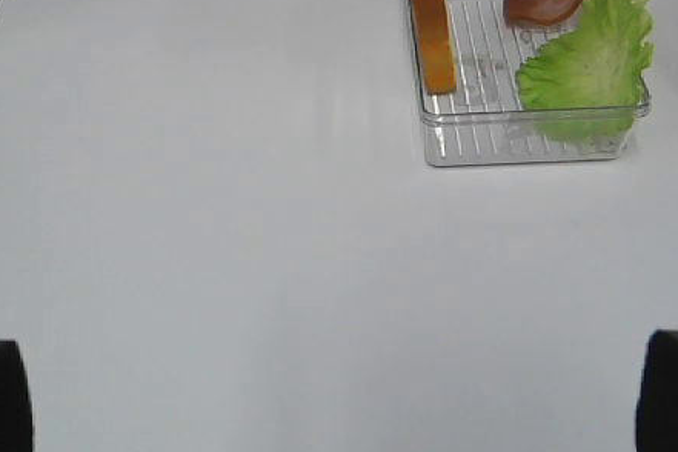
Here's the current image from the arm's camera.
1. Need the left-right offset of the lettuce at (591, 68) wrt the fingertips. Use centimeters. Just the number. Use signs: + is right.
18
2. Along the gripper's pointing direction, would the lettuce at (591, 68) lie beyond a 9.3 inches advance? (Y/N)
Y
